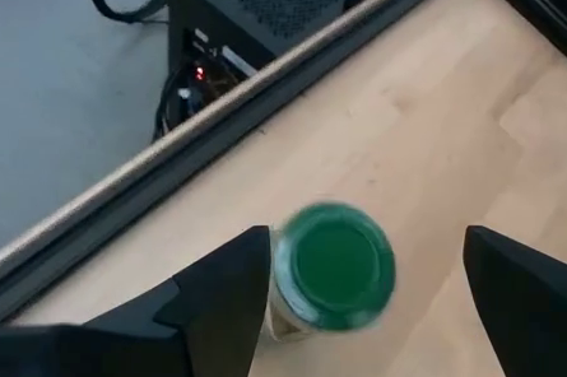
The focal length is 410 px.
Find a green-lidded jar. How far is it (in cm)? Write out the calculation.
Pixel: (329, 270)
Edge pixels: (332, 203), (332, 331)
Apparent span = 331 - 203 = 128 px
Real span ≈ 4.3 cm
Depth = focal length * real span / apparent span = 410 * 4.3 / 128 = 13.8 cm
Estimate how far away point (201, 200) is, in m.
0.24
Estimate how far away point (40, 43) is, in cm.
108.7
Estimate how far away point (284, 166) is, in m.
0.27
